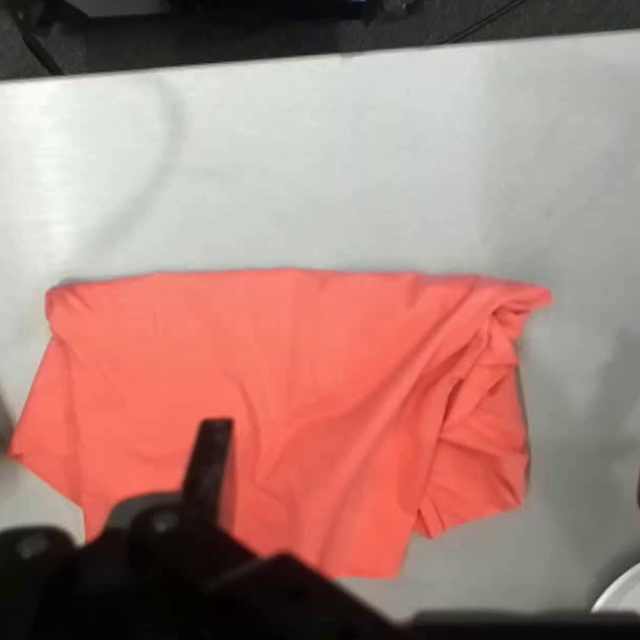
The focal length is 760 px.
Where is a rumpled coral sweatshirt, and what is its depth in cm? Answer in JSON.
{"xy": [308, 403], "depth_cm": 61.3}
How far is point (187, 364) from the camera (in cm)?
60.7
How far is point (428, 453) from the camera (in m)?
0.62
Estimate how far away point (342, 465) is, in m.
0.60
